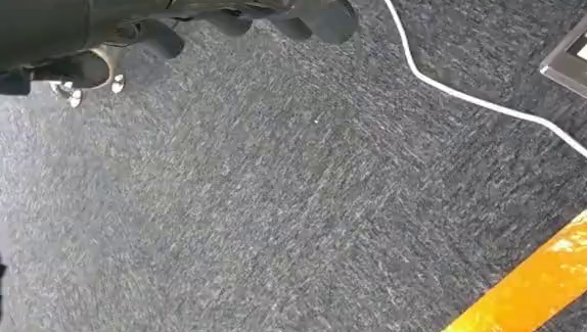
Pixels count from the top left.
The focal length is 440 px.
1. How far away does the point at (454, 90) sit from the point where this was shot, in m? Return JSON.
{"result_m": 0.567}
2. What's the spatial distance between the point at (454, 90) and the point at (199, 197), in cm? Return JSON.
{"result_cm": 44.6}
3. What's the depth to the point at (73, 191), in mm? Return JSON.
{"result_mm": 1018}
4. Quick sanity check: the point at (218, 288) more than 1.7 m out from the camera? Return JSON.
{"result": false}
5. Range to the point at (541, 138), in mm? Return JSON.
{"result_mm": 502}
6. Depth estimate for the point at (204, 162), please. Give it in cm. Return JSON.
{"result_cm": 78.5}
